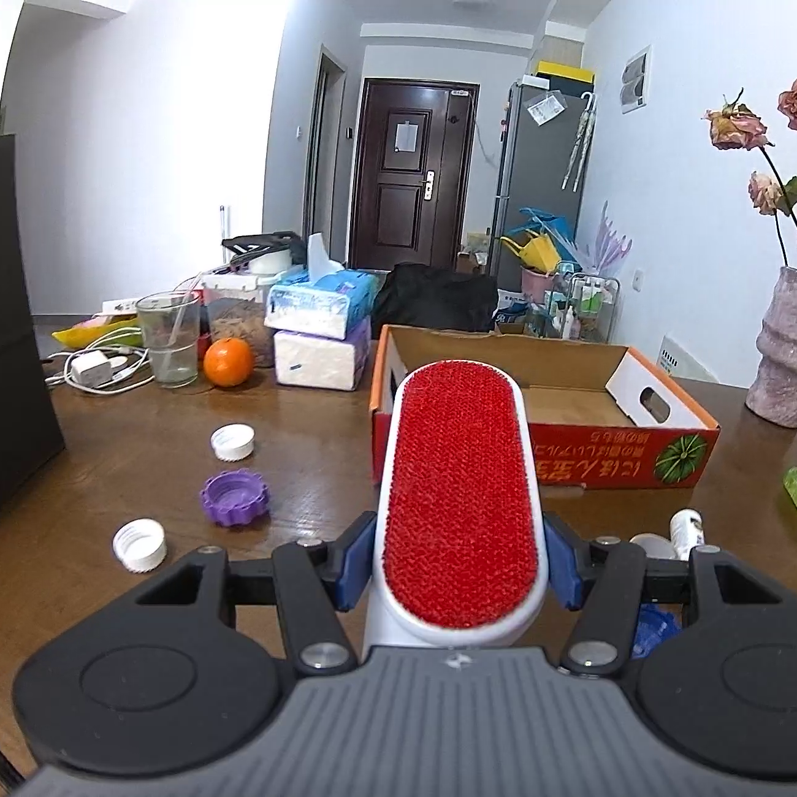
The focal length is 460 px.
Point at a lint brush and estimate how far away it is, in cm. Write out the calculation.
Pixel: (460, 491)
Edge pixels: (379, 499), (542, 517)
Apparent span = √((542 - 379)² + (517 - 499)²) = 164 px
Real span ≈ 5.0 cm
Distance = focal length · real span / apparent span = 460 · 5.0 / 164 = 14.0 cm
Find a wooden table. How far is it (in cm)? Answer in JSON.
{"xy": [157, 466], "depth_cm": 34.8}
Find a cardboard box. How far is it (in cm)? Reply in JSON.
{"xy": [586, 457], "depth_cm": 38.1}
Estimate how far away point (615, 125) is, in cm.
210.9
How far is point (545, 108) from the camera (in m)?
2.47
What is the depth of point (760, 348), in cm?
60.2
